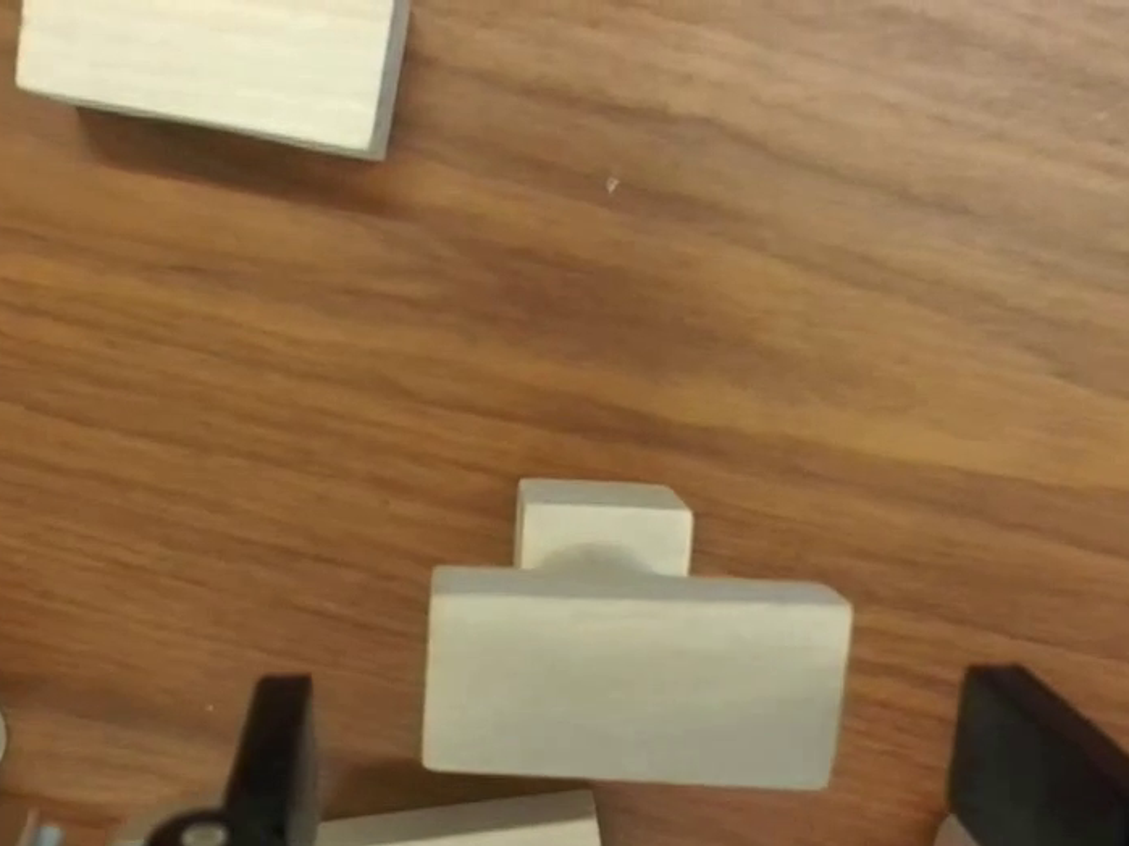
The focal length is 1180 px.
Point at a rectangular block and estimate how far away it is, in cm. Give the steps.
Position in the image: (272, 70)
Edges: (16, 78), (396, 78)
Span in pixels = 396 - 16 = 380 px
Real span ≈ 6.5 cm
Depth = focal length · real span / span in pixels = 1180 · 6.5 / 380 = 20.2 cm
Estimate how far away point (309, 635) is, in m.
0.260
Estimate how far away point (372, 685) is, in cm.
26.2
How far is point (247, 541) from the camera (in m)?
0.255
